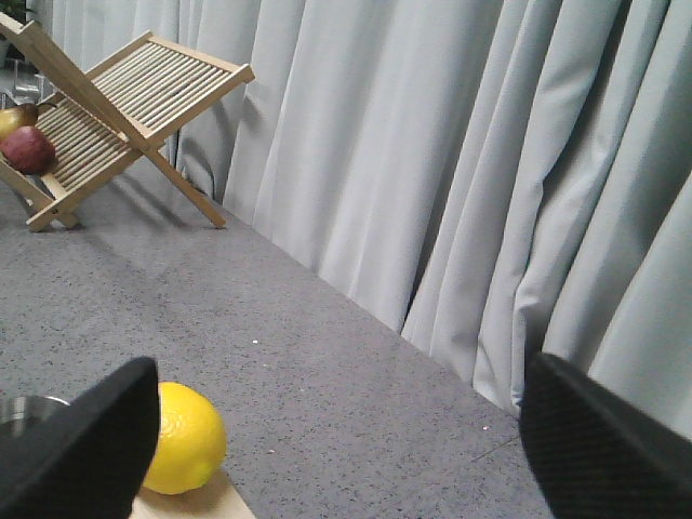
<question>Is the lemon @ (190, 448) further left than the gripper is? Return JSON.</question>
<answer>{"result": true}</answer>
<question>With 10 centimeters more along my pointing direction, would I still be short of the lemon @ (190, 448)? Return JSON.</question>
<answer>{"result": true}</answer>
